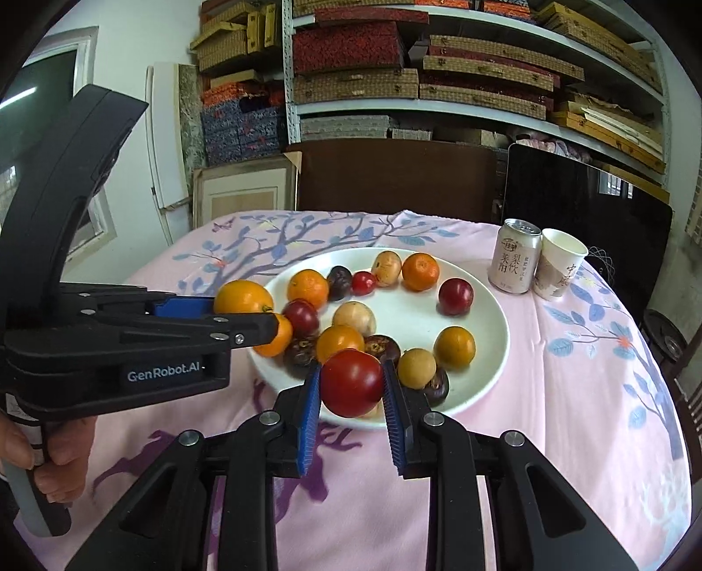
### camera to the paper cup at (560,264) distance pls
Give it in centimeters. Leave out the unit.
26.7

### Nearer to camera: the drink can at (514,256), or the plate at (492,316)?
plate

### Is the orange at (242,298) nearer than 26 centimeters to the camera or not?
yes

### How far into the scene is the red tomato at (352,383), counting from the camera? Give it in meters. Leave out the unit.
0.107

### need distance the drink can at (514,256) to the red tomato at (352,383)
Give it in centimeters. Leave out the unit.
29.3

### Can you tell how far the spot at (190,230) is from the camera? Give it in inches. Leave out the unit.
52.6

